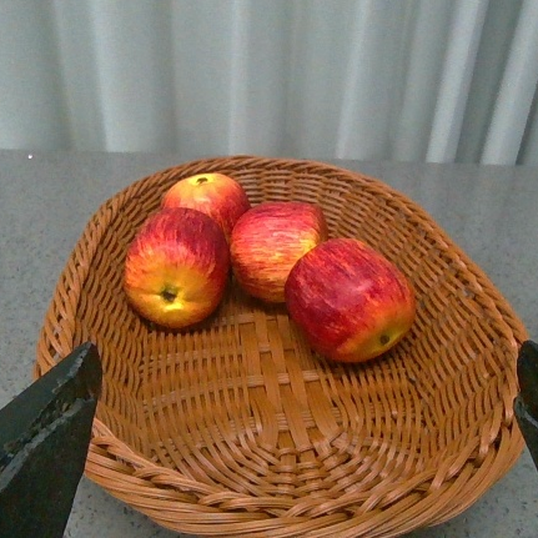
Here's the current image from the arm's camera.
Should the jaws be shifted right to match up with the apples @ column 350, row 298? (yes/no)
Yes.
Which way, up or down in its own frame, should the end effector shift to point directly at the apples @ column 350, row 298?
Down.
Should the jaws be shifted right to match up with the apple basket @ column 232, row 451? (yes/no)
No.
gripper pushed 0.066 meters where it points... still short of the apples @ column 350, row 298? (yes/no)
Yes.
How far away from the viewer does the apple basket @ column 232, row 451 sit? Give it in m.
0.242 meters.
